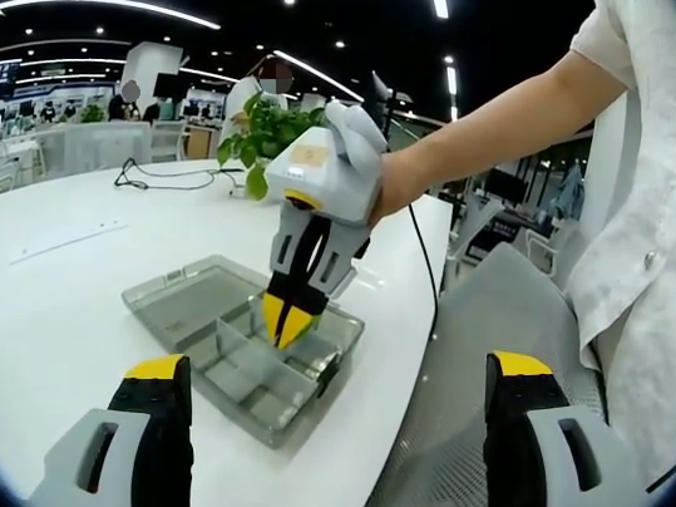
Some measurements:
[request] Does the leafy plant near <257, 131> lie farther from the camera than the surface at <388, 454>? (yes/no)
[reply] yes
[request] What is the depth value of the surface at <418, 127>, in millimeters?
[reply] 4866 millimeters
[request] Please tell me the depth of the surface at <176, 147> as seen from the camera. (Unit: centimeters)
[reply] 245.0 centimeters
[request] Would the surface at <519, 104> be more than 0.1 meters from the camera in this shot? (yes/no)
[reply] yes
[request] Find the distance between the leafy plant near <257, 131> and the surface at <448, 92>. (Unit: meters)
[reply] 5.238 meters
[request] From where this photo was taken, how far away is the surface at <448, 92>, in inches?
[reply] 167.6 inches
